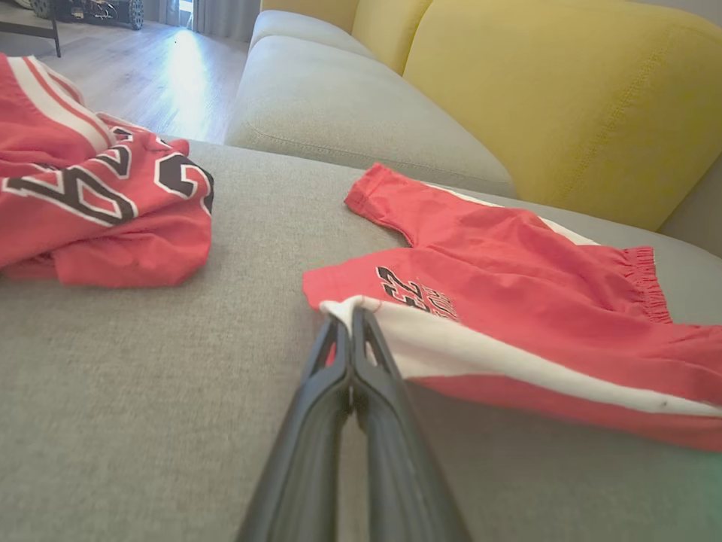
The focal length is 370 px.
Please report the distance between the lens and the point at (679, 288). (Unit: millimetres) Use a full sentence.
Looking through the camera, the point at (679, 288) is about 403 millimetres away.

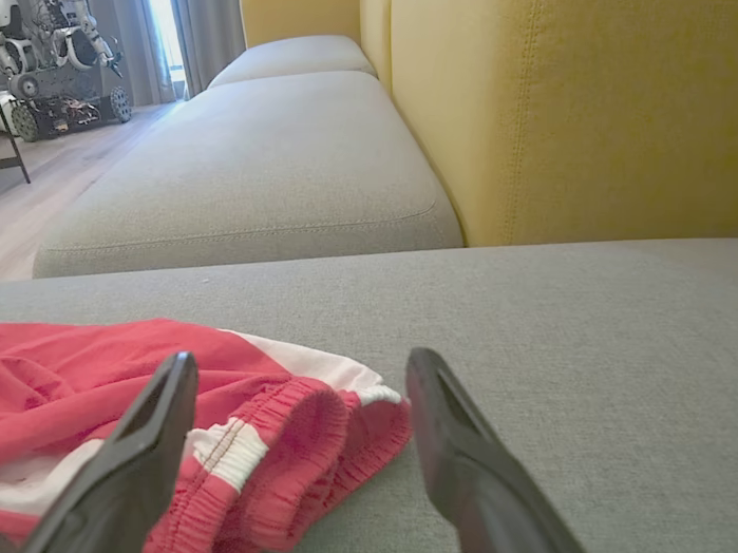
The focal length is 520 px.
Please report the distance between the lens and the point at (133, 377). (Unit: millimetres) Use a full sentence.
Looking through the camera, the point at (133, 377) is about 247 millimetres away.

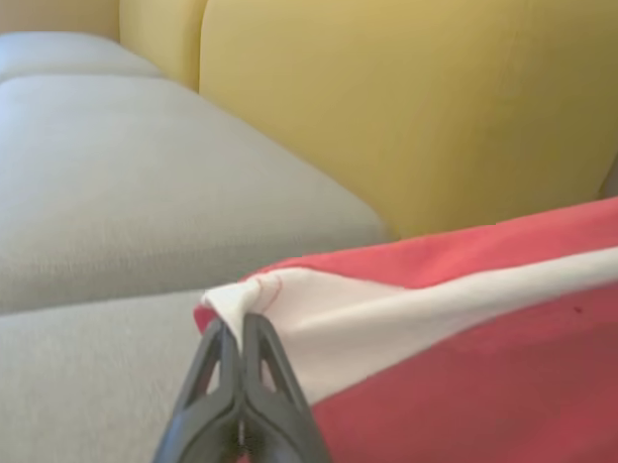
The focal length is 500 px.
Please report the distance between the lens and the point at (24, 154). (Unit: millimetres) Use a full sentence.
Looking through the camera, the point at (24, 154) is about 735 millimetres away.

